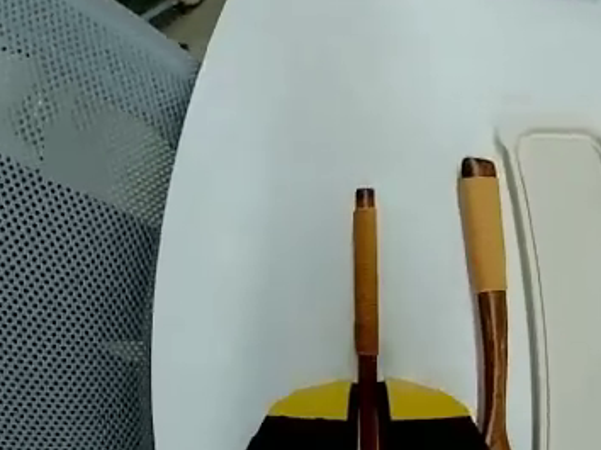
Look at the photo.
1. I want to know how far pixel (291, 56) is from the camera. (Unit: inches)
Approximately 7.1 in
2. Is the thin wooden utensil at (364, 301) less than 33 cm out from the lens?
Yes
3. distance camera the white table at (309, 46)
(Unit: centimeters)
Approximately 17.9 cm
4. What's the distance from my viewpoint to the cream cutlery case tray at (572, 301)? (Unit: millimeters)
Approximately 111 mm
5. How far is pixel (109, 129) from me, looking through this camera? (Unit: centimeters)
Approximately 16.8 cm
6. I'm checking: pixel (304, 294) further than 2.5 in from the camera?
Yes
